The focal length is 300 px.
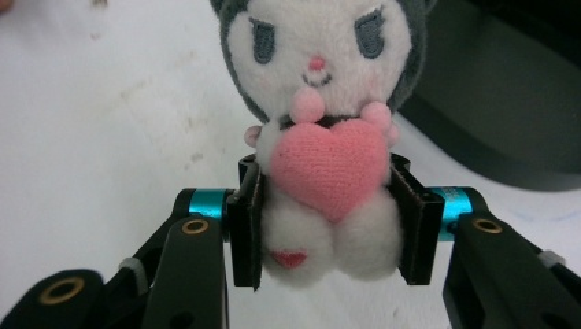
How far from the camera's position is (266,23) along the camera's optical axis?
0.078 metres

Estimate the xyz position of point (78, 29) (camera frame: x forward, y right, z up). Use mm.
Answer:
(300, -214, 137)

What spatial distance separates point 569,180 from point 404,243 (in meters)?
0.157

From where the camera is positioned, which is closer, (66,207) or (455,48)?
(66,207)

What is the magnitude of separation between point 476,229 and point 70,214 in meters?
0.247

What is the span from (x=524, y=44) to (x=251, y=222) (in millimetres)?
282

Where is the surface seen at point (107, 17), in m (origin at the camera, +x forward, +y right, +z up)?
(0.304, -0.188, 0.151)

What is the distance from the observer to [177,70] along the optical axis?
0.858ft

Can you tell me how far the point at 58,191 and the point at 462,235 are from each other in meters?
0.261

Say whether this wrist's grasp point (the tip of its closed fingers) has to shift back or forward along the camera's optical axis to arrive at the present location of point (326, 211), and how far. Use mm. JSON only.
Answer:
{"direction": "back", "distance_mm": 34}

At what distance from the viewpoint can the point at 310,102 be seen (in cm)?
7.9

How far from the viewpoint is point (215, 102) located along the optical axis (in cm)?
24.3

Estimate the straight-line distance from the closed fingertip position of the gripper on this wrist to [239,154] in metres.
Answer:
0.118

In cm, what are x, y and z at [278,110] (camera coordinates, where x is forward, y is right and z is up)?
(8.7, -0.3, 1.6)

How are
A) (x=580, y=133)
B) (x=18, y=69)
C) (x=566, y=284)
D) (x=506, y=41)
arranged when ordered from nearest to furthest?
(x=566, y=284) → (x=580, y=133) → (x=506, y=41) → (x=18, y=69)

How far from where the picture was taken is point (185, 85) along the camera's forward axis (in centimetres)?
25.3

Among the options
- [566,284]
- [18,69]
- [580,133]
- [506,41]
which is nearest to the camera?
[566,284]

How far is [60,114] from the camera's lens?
0.252 metres

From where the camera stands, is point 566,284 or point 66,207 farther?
point 66,207

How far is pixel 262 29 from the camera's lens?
79mm

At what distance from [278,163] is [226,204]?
17mm

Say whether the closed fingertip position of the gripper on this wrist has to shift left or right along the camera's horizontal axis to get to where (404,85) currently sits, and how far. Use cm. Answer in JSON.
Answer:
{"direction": "right", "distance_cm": 2.4}

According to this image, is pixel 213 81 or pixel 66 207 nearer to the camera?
pixel 66 207

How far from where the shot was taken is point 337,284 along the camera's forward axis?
0.578 feet

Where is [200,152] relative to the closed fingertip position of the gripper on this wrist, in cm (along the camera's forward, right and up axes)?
(11.1, -7.6, 1.5)

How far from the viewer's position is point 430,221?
0.240 ft
